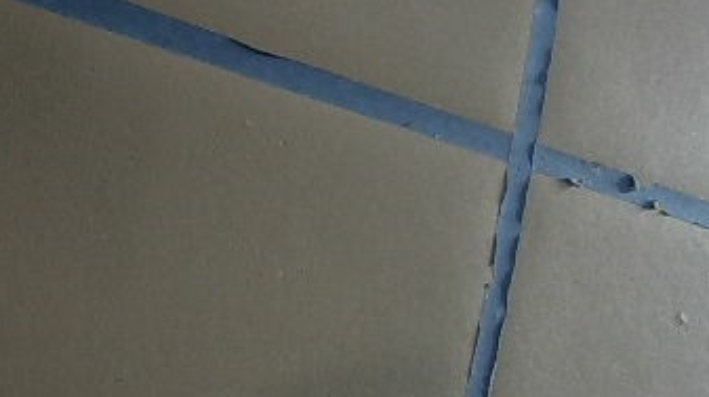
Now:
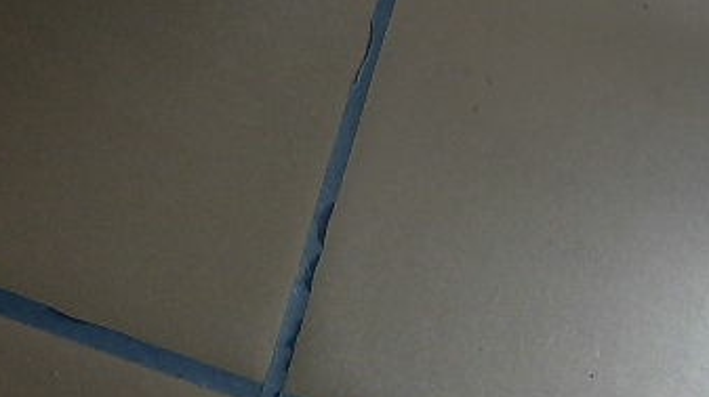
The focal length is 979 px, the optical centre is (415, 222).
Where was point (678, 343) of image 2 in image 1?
out of view
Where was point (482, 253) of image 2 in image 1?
out of view
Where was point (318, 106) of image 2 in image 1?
out of view
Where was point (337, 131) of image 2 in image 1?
out of view
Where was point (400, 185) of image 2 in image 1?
out of view
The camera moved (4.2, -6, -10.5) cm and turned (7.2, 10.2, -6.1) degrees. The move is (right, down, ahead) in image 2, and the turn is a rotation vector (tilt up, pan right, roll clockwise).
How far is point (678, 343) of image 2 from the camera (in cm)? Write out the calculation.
Match in image 1: out of view, so can't triangulate
Depth by eye ≈ 62.2 cm
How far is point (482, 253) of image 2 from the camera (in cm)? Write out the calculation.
Match in image 1: out of view, so can't triangulate
Depth by eye ≈ 52.8 cm
